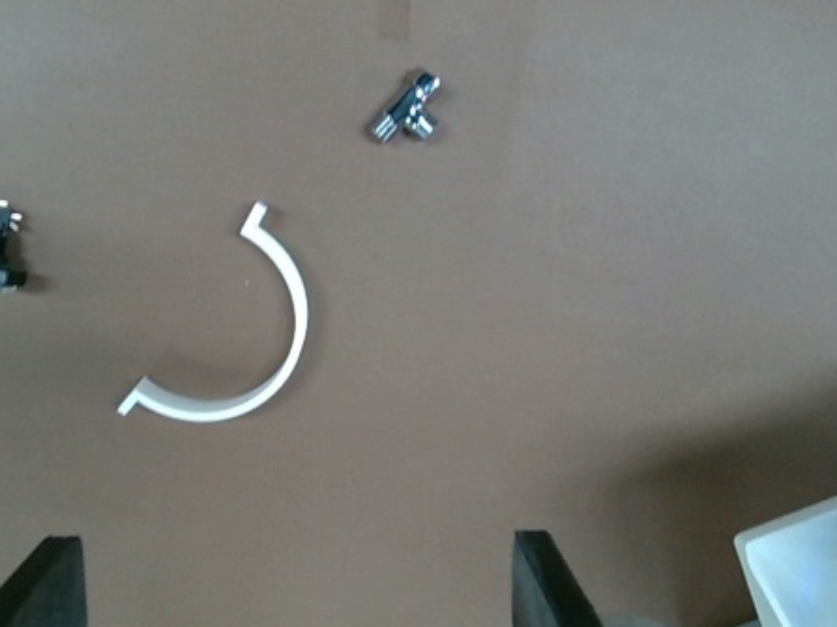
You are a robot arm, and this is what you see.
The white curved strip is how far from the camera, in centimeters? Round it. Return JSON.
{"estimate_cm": 57}
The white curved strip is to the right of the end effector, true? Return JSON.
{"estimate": false}
